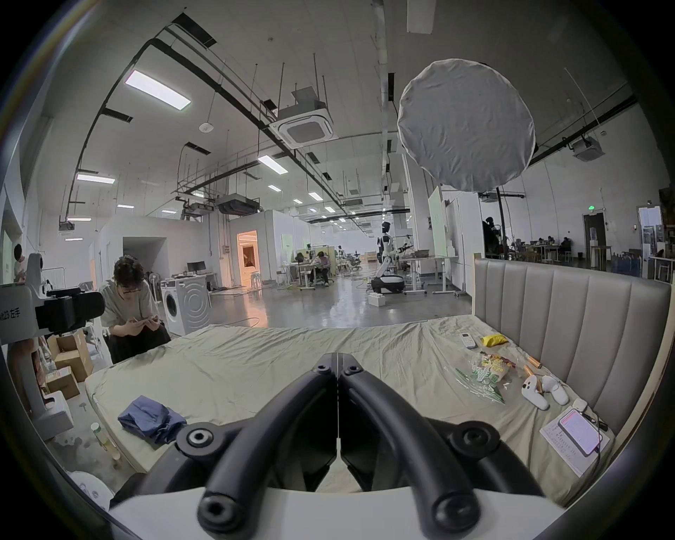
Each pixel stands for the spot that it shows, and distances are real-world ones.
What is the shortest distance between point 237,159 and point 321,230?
14.383 ft

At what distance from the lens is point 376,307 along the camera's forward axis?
3.290 meters

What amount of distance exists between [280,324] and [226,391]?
2.373 m

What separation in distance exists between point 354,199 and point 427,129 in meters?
7.545

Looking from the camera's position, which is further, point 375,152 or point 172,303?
point 375,152

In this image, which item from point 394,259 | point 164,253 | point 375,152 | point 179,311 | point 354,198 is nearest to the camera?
point 179,311

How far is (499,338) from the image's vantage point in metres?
0.642

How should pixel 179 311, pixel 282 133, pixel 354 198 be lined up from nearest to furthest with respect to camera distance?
pixel 179 311, pixel 282 133, pixel 354 198

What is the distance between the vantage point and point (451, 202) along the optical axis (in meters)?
3.419

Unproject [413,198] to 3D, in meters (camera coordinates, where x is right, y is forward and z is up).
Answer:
(2.362, 5.682, 2.252)

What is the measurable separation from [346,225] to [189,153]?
6.841 meters

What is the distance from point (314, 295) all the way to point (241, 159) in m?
5.744

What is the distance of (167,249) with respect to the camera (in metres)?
5.397

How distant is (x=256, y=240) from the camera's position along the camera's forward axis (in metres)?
7.416

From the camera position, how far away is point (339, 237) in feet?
26.093

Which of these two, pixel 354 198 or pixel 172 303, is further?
pixel 354 198

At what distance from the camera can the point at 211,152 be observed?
5.399 metres

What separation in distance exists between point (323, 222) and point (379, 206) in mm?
2465

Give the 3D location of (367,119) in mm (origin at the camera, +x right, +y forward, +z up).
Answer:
(925, 5027, 4690)

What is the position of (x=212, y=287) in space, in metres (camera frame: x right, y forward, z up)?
(-4.934, 6.853, -0.672)

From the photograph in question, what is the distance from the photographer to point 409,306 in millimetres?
3085

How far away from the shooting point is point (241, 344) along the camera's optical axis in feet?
3.322

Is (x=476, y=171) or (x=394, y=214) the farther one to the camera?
(x=394, y=214)
